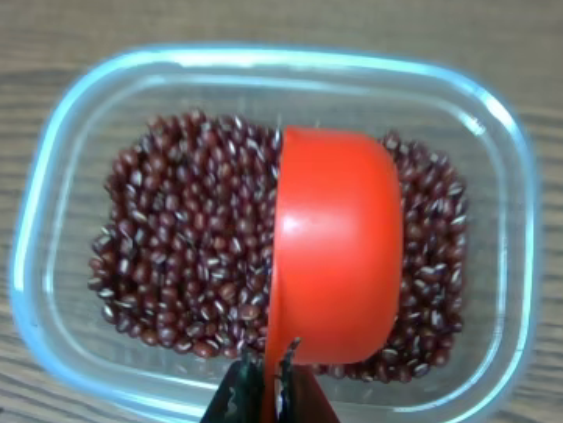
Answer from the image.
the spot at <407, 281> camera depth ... 0.185 m.
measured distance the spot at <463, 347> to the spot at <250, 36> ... 0.175 m.
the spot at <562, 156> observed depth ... 0.220 m.
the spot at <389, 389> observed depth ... 0.178 m.
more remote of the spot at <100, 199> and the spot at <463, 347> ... The spot at <100, 199>.
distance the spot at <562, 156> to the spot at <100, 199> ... 0.194 m.
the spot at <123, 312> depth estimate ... 0.188 m.
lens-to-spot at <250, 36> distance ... 0.252 m.
